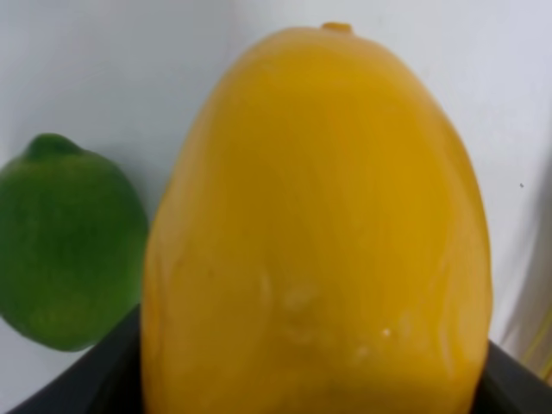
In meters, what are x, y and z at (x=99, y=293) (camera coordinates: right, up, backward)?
(-0.064, -0.030, -0.191)

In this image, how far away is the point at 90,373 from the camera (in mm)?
86

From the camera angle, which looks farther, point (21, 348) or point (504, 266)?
point (21, 348)

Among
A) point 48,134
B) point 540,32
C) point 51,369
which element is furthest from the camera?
point 51,369

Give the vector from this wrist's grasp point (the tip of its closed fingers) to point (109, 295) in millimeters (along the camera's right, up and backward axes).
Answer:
(-66, -1, -75)

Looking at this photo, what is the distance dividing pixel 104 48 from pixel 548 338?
20.1cm

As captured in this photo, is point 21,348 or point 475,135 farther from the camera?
point 21,348

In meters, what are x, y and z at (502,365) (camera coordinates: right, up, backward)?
(0.039, -0.026, -0.089)

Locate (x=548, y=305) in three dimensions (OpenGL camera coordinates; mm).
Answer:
(97, -34, -185)

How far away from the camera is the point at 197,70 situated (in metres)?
0.208

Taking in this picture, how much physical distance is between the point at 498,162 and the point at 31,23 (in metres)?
0.195

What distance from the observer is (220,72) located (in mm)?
206

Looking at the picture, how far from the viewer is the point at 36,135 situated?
21.5 cm

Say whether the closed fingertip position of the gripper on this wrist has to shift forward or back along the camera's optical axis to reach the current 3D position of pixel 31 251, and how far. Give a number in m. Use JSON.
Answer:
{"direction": "forward", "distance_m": 0.059}

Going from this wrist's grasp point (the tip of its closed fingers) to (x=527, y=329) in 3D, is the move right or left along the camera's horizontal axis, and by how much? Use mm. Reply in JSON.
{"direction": "right", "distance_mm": 88}

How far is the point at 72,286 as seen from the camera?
18.4 centimetres

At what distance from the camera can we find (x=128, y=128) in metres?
0.220

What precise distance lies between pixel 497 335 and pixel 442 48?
10.9 cm

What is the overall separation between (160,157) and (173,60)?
0.130ft

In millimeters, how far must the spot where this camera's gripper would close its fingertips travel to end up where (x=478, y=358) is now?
43

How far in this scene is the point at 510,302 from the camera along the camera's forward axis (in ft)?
0.641

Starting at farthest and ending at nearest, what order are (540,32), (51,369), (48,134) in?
(51,369) → (48,134) → (540,32)

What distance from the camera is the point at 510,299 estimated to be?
19.5 centimetres

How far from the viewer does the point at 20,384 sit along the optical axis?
274 millimetres

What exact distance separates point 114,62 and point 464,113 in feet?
0.457

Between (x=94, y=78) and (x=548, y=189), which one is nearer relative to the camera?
(x=548, y=189)

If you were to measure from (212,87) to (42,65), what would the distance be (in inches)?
3.00
